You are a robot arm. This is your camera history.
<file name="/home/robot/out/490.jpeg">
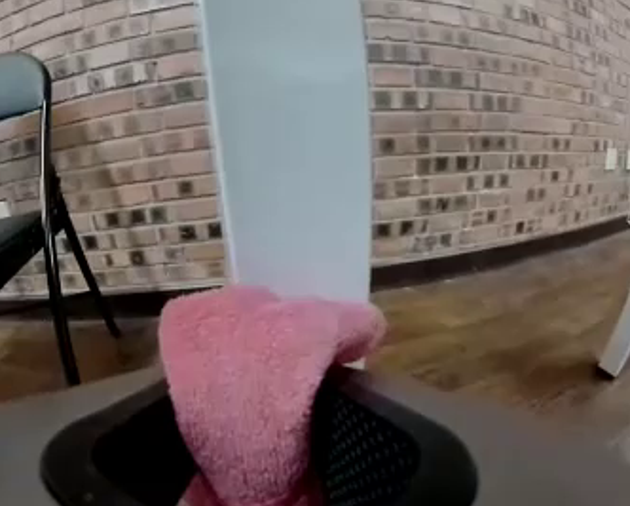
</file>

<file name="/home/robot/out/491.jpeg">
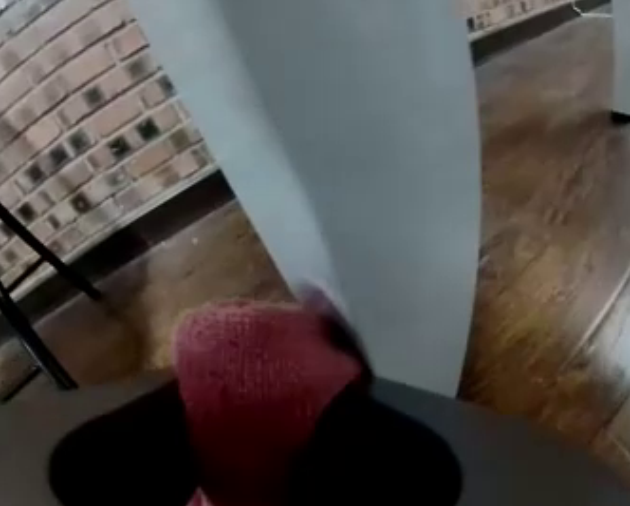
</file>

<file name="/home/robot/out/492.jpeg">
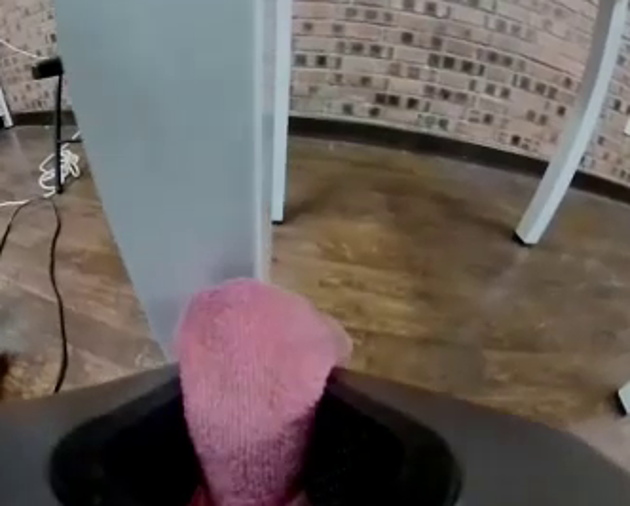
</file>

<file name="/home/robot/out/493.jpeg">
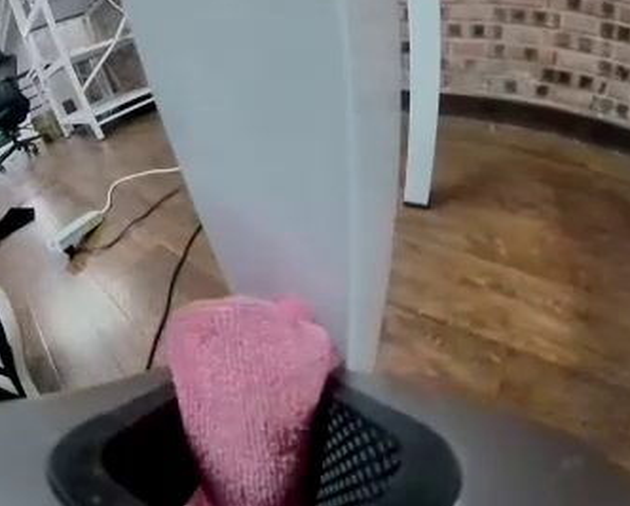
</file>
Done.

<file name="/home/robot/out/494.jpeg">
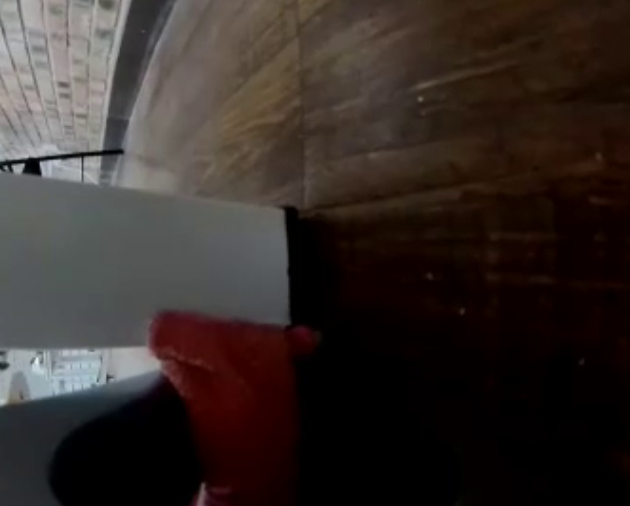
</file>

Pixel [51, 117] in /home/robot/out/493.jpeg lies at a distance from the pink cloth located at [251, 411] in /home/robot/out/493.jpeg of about 345.9 centimeters.
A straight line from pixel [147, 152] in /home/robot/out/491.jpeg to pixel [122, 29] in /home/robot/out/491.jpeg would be 27.9 centimeters long.
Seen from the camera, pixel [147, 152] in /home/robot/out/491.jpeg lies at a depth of 55.4 centimeters.
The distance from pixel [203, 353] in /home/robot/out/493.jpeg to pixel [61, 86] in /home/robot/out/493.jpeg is 358.0 centimeters.
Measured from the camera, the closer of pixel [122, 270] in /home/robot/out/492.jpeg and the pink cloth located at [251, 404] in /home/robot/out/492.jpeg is the pink cloth located at [251, 404] in /home/robot/out/492.jpeg.
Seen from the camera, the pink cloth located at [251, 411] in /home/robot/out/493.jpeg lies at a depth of 7.5 centimeters.
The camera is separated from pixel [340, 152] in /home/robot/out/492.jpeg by 109.0 centimeters.
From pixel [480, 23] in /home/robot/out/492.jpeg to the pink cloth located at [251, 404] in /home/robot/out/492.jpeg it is 131.9 centimeters.
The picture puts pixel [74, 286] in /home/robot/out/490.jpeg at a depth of 69.3 centimeters.
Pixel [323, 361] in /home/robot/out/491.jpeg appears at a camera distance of 8.0 centimeters.
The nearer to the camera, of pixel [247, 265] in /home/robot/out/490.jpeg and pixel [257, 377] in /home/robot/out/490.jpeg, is pixel [257, 377] in /home/robot/out/490.jpeg.
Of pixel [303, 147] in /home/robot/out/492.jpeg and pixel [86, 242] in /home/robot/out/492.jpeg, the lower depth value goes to pixel [86, 242] in /home/robot/out/492.jpeg.
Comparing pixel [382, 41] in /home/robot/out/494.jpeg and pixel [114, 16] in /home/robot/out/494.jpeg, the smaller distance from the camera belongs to pixel [382, 41] in /home/robot/out/494.jpeg.
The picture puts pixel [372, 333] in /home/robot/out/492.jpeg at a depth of 51.2 centimeters.
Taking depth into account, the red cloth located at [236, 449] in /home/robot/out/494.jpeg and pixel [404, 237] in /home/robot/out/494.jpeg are 8.1 centimeters apart.
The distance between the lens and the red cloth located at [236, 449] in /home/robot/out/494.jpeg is 7.2 centimeters.
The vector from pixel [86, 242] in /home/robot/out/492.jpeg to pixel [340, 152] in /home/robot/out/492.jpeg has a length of 92.1 centimeters.
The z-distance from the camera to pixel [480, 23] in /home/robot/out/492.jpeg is 82.6 centimeters.
